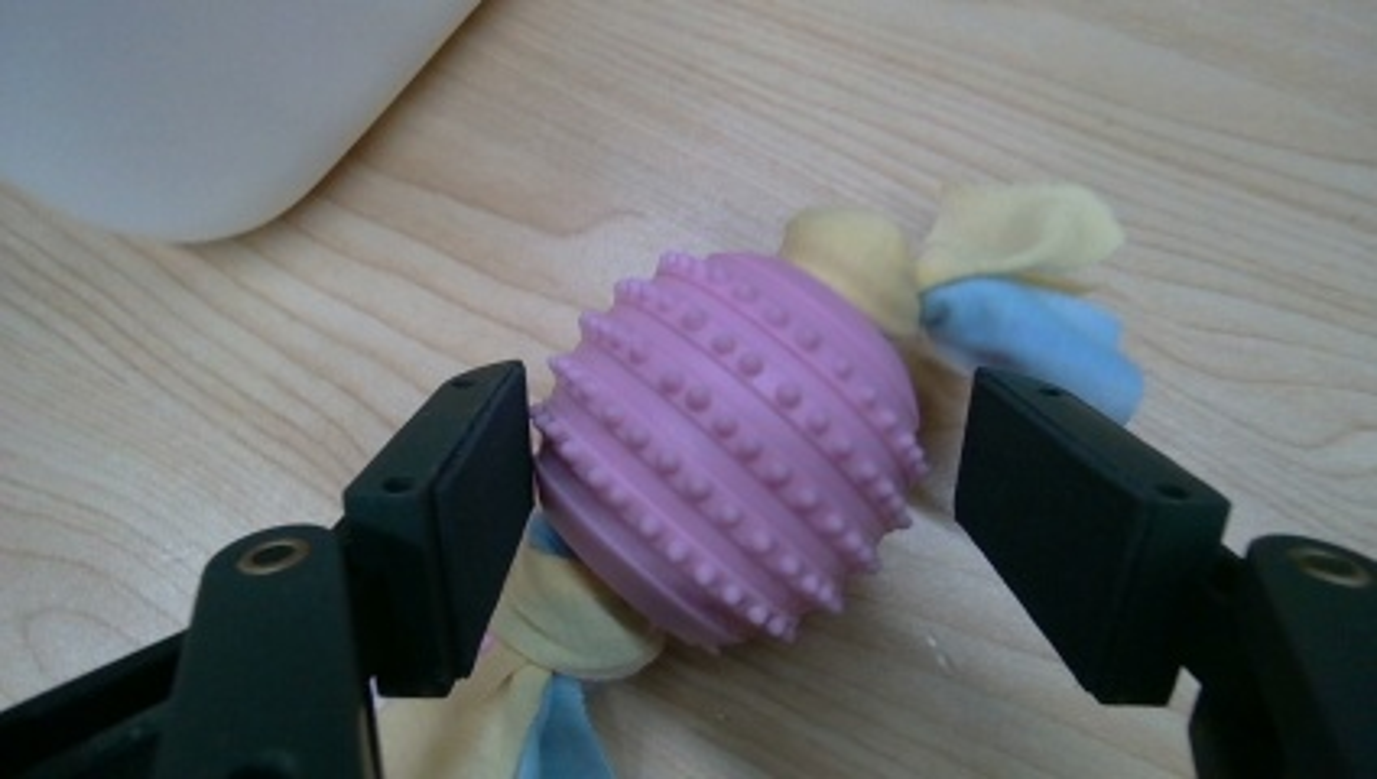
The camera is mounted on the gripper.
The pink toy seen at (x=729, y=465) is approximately 47 millimetres in width.
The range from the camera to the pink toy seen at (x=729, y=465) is 80 millimetres.
